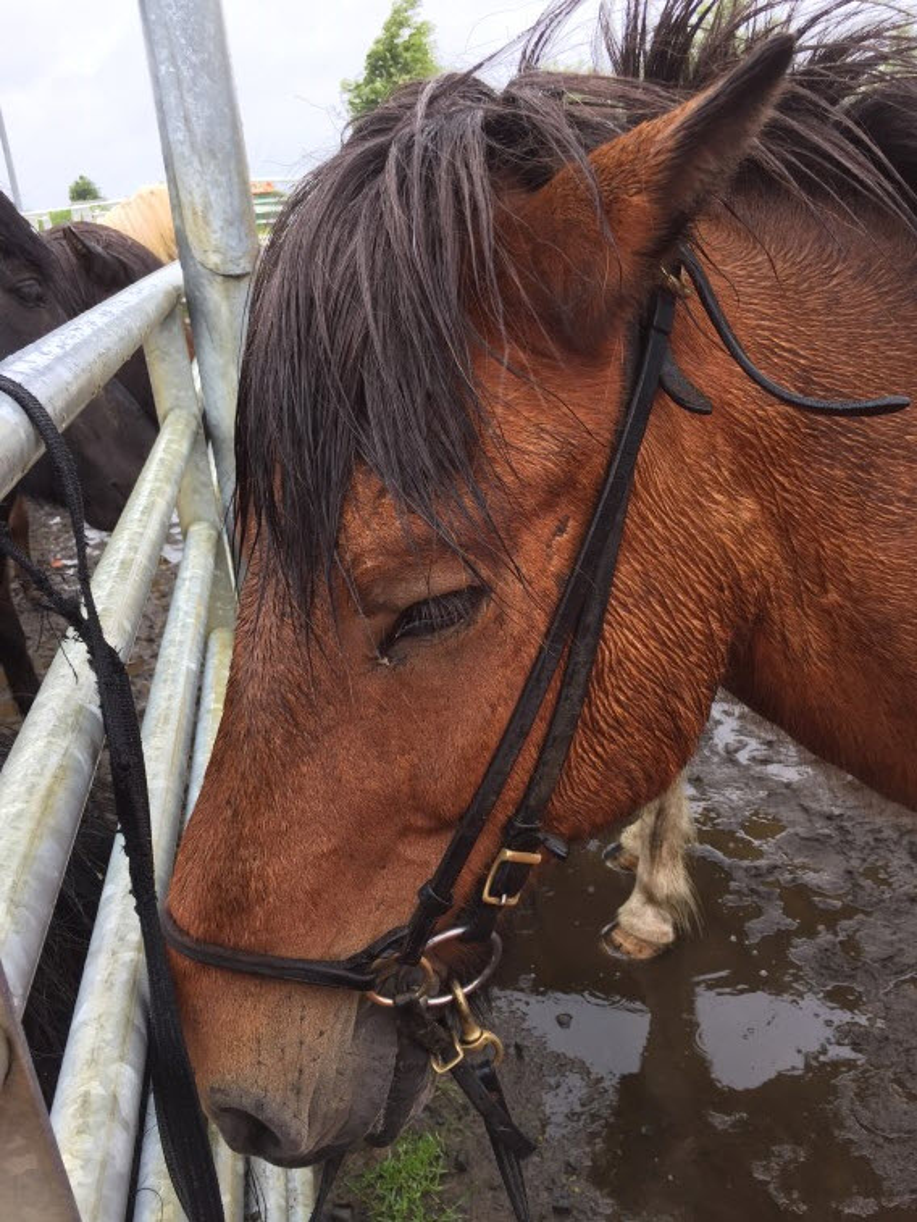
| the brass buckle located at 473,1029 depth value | 63.5 cm. |
